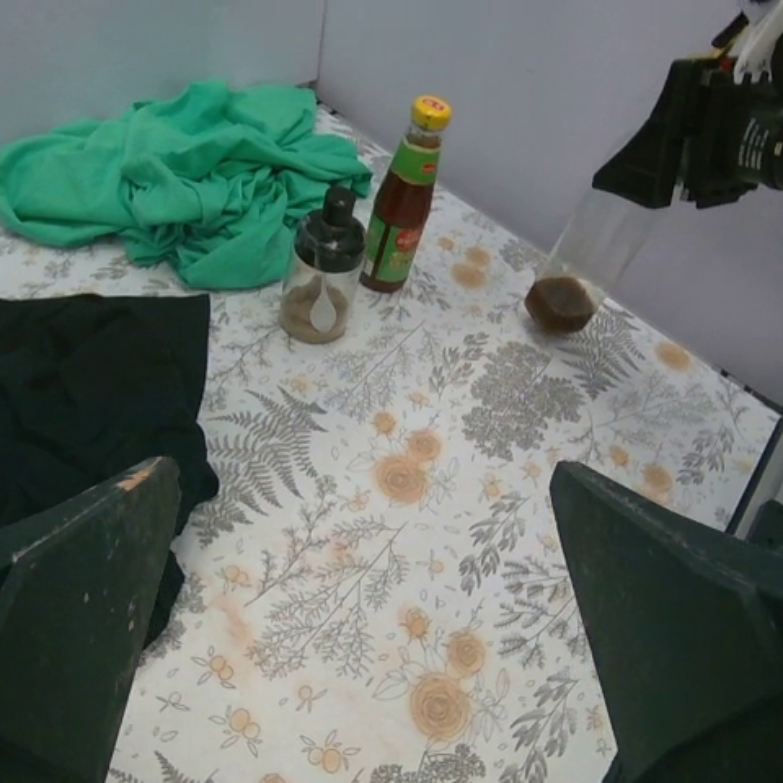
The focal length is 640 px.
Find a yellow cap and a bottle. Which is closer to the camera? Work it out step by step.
Yellow cap: at (433, 113), depth ≈ 51.5 cm
Bottle: at (403, 199), depth ≈ 56.8 cm
Comparison: 51.5 < 56.8
Answer: yellow cap
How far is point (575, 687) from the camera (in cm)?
44.2
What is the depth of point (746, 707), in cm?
7.4
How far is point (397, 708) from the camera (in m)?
0.409
